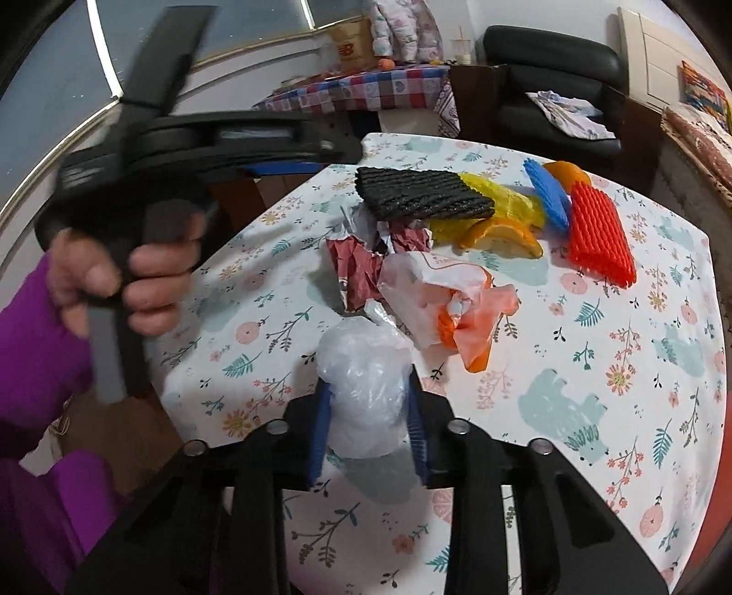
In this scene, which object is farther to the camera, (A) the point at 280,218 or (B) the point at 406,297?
(A) the point at 280,218

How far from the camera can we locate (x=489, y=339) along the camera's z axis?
122 millimetres

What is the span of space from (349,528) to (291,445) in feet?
0.253

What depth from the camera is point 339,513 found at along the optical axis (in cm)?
11.1

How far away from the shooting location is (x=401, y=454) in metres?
0.127

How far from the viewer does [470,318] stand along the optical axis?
0.137 m

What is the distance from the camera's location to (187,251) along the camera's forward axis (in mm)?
127

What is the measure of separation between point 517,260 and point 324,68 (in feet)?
6.393

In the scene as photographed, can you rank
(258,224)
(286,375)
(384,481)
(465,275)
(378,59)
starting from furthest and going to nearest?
(378,59) > (258,224) > (286,375) > (465,275) > (384,481)

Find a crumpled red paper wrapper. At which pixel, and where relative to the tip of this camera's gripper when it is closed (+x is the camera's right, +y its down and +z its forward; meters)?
(357,266), offset (-0.007, -0.059, 0.046)

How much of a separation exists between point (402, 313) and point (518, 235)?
0.108 metres

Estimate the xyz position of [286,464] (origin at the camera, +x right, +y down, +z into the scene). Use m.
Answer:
(-0.022, 0.045, 0.066)

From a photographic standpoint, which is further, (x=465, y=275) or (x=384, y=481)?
(x=465, y=275)

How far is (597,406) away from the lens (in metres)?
0.111

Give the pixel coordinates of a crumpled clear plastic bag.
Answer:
(362, 362)

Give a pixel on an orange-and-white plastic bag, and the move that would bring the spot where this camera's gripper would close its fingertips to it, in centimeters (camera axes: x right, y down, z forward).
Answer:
[458, 298], offset (4.5, -3.8, 1.0)

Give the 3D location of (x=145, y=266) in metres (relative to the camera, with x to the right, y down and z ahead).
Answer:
(-0.110, -0.017, 0.107)

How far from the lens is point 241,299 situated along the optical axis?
0.228 meters

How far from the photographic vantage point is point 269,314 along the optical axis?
0.209 m

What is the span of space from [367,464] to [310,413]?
0.062 m
